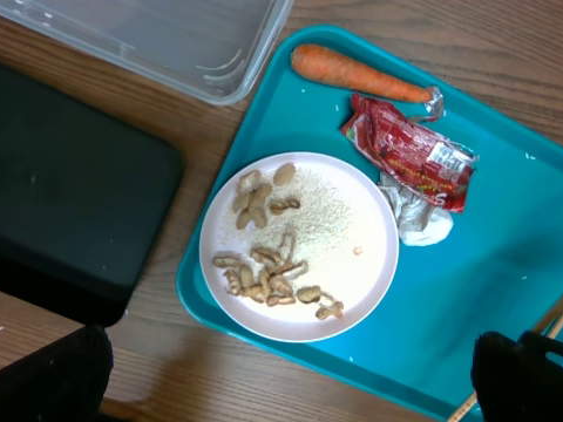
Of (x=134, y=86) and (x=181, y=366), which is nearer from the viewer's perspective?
(x=134, y=86)

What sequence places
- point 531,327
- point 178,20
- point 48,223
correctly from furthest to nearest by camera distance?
1. point 531,327
2. point 48,223
3. point 178,20

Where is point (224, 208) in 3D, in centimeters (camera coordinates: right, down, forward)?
(-5.2, -0.3, 35.5)

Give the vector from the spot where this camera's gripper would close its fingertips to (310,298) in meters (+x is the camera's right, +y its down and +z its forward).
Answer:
(0.027, 0.053, 0.281)

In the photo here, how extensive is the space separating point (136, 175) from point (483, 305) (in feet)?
1.23

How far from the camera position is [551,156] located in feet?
1.16

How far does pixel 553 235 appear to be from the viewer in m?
0.38

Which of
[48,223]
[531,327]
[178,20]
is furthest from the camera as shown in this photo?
[531,327]

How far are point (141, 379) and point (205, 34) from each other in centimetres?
35.1

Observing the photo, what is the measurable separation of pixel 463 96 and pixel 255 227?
8.85 inches

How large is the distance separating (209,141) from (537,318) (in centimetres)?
38.8

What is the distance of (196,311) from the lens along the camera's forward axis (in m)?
0.37

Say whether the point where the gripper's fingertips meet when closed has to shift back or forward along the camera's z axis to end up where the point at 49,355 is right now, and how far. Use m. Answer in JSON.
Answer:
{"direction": "back", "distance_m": 0.020}

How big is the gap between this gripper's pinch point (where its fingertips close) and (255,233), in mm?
271

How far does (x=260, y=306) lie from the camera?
1.249ft

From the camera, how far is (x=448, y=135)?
1.166ft

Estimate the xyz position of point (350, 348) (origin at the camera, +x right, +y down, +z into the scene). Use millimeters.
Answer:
(73, 147, 402)

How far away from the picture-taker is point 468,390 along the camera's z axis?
1.359ft

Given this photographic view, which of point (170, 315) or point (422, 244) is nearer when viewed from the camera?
point (422, 244)

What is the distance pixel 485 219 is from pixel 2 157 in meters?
0.46

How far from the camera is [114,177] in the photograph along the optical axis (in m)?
0.36

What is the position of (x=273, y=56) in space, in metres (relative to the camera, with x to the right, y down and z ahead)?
(-0.006, -0.132, 0.325)

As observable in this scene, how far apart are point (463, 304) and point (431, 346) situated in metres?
0.06

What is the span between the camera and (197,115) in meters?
0.35

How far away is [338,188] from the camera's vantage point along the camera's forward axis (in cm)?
35.8

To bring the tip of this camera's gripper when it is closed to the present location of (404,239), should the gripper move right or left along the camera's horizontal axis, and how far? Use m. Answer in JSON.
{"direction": "right", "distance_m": 0.113}
